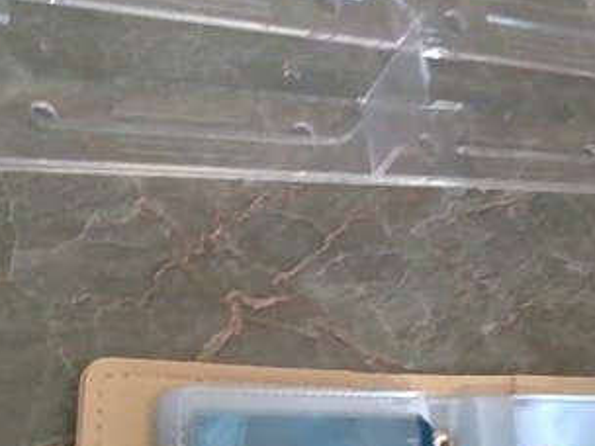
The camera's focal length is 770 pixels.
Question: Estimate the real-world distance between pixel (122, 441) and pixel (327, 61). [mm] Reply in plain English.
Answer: Around 109 millimeters, point to point.

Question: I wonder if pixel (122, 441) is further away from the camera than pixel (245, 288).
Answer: nope

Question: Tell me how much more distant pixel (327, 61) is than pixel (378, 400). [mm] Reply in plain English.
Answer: Around 36 millimeters, I think.

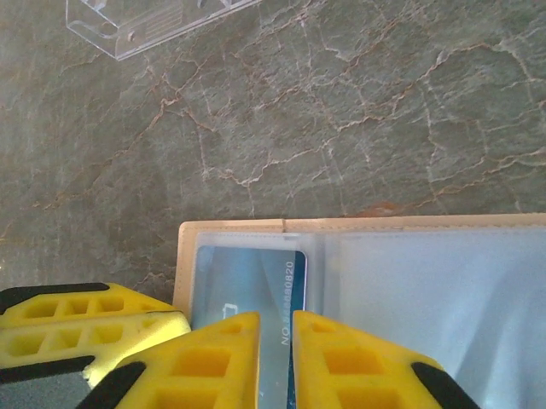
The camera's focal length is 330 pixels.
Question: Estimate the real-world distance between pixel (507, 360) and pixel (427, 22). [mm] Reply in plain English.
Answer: Around 99 millimeters, point to point.

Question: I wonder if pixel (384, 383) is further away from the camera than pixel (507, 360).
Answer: nope

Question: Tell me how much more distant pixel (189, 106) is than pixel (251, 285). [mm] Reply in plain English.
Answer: Around 38 millimeters, I think.

